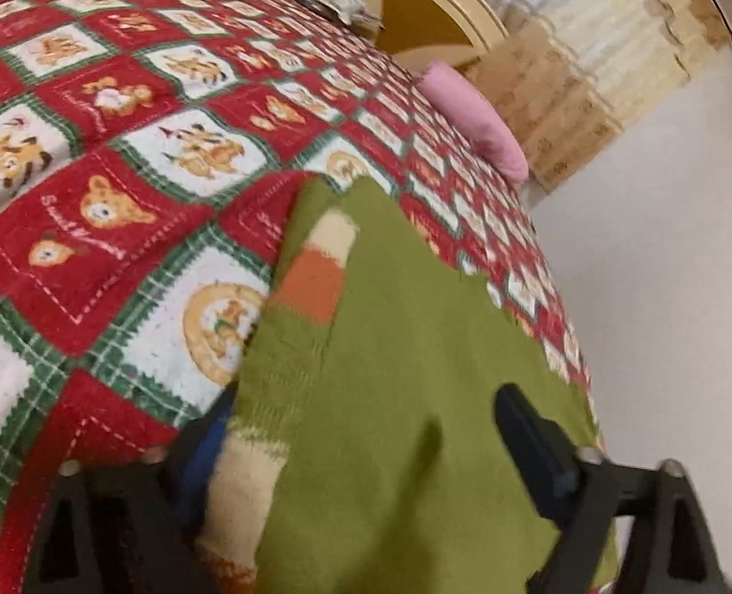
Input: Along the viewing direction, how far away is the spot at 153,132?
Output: 0.15 meters
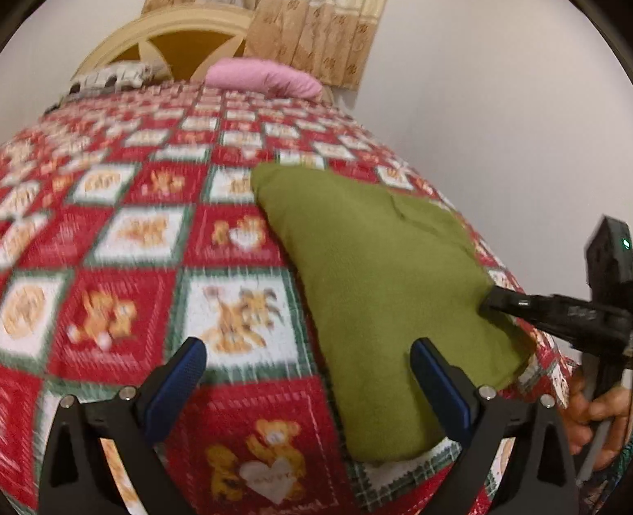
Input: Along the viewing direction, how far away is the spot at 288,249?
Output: 0.20 meters
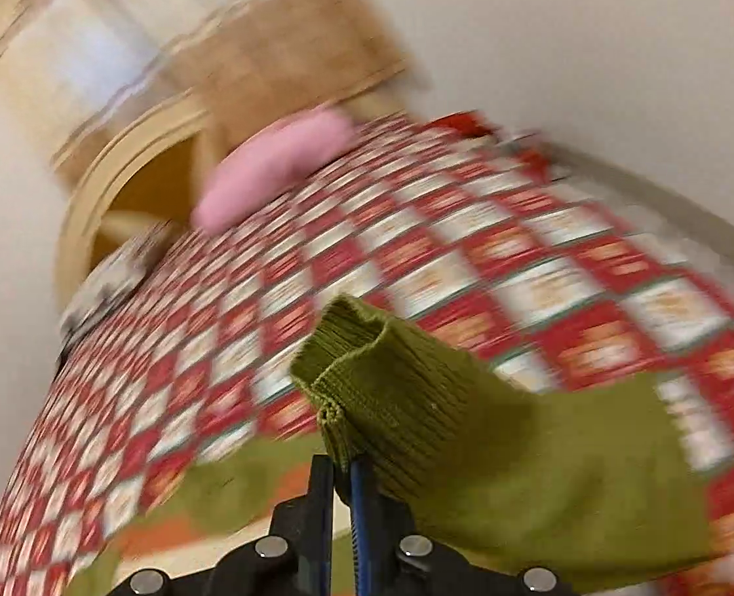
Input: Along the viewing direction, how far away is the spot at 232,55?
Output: 1.29 meters
